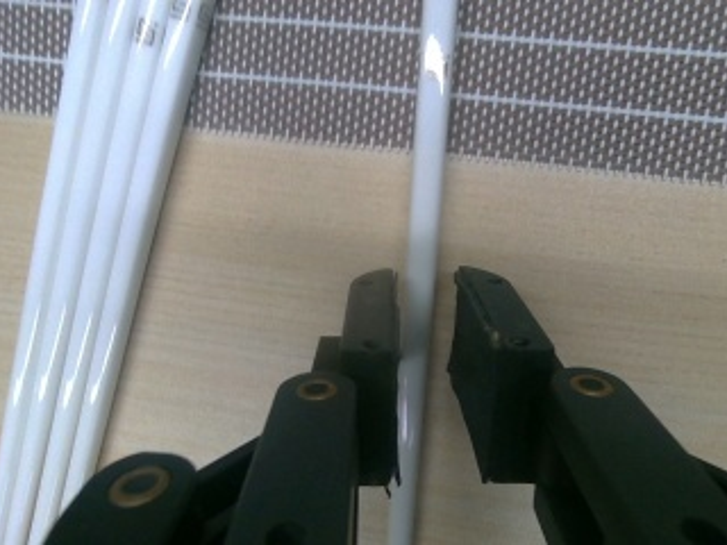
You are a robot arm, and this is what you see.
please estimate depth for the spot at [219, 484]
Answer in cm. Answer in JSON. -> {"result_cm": 6.2}
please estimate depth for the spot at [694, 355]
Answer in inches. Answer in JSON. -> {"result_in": 4.2}
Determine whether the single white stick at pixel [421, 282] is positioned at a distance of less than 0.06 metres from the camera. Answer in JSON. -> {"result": false}
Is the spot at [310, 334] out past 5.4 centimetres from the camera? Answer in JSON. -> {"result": true}
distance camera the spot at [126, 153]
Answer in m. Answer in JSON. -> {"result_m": 0.115}
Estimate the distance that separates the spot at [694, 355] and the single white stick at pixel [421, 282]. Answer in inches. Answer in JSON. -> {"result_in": 2.5}
